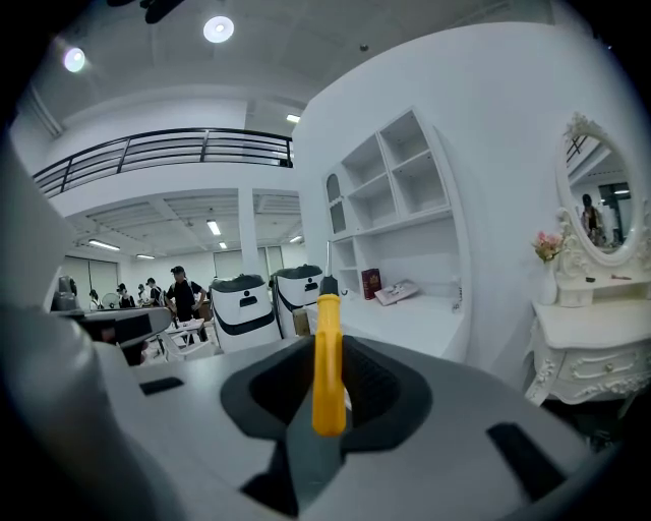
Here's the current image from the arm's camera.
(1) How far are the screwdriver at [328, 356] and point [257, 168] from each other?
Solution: 10 ft.
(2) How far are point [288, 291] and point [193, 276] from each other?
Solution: 16 ft.
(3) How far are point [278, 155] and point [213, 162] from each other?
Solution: 4 ft.
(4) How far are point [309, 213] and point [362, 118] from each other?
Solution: 5 ft.
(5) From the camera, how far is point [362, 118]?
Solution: 4 ft.
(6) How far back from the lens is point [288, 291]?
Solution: 5 ft.
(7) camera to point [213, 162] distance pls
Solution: 6 ft.
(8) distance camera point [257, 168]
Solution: 7 ft.
